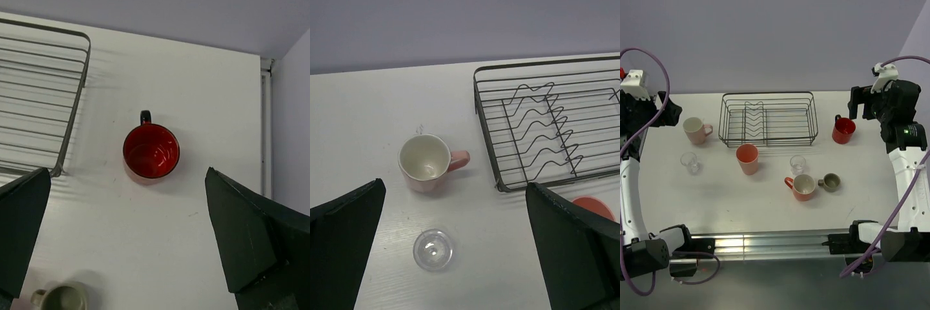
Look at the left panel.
How far across, left or right, is the red mug at (150, 151) from the jaws in centimetres?

right: 2.9

How far is the red mug at (150, 151) from me, looking through this camera in centimetres? Just the number.

50.3

